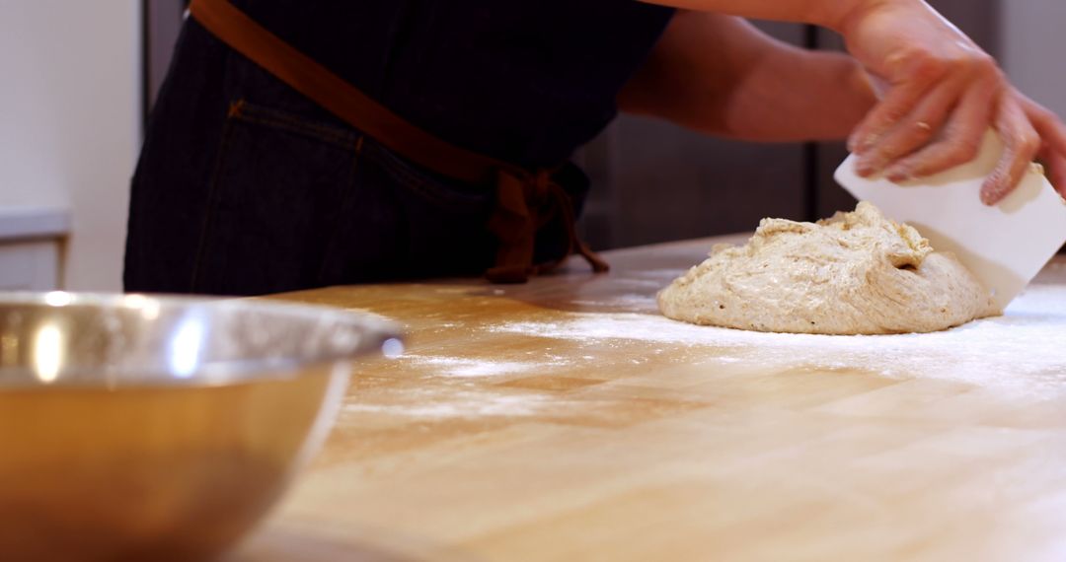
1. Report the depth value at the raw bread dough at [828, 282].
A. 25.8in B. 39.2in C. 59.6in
C
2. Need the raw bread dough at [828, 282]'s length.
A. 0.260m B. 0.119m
A
